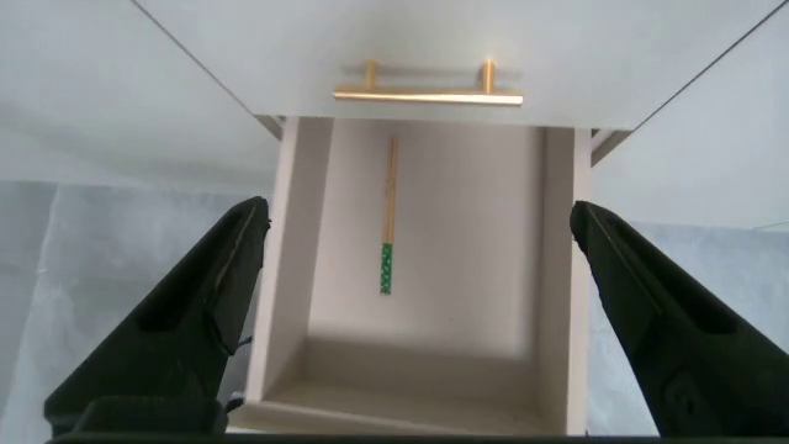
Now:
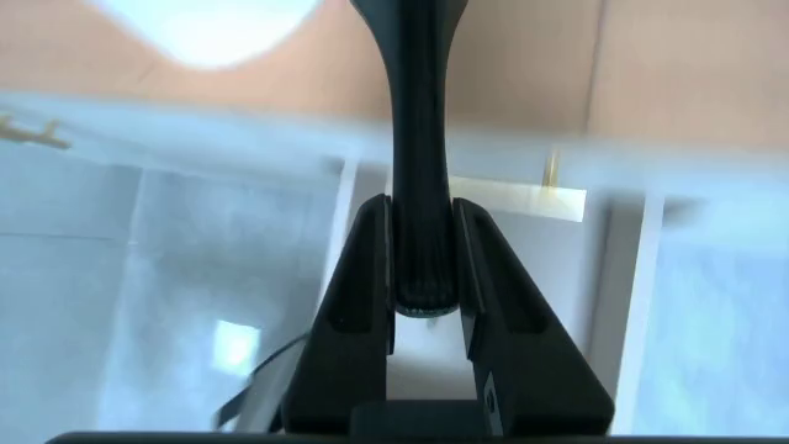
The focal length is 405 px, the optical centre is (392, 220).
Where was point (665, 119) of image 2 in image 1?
out of view
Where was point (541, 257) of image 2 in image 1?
[487, 217]
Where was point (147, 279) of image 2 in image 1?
[59, 310]
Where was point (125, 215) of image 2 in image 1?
[32, 238]
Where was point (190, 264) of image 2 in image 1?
[113, 288]
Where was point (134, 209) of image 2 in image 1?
[45, 232]
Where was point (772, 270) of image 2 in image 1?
[689, 238]
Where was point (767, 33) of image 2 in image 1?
out of view
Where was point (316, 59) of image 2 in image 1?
out of view
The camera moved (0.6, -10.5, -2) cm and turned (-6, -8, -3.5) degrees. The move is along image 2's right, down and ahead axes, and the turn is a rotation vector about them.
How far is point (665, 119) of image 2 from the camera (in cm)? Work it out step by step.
Same point in image 1: out of view, so can't triangulate
Depth by eye ~ 18.9 cm
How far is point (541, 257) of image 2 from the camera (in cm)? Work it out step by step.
Same point in image 1: (487, 217)
Lens distortion: small
Without the rotation = (487, 217) rotated by (6, 8, 3.5) degrees = (551, 181)
Parallax in y = 181 - 257 = -76 px
Pixels from centre = 181 - 220 = -39 px
Depth = (focal length * move down - pixels from centre * move ahead) / parallax = (405 * (-10.5) - (-39) * (-2)) / (-76) = (-4252.5 - 78) / (-76) = -4330.5 / (-76) = 57.0 cm
